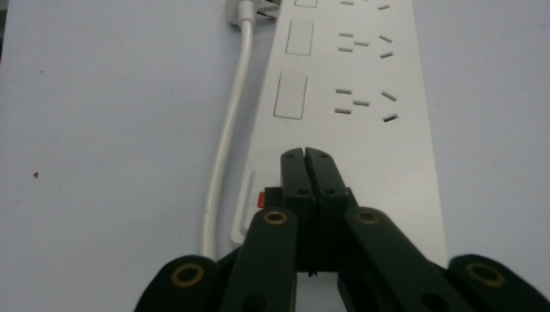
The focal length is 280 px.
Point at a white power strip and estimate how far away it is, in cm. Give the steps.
Location: (343, 107)
Edges: (257, 116), (429, 132)
Span in pixels = √((429 − 257)² + (132 − 116)²) = 173 px
True span ≈ 8.4 cm
Distance = focal length × true span ÷ span in pixels = 280 × 8.4 ÷ 173 = 13.6 cm
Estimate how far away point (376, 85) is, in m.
0.149
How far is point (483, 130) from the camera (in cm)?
16.6
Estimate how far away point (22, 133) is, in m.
0.161
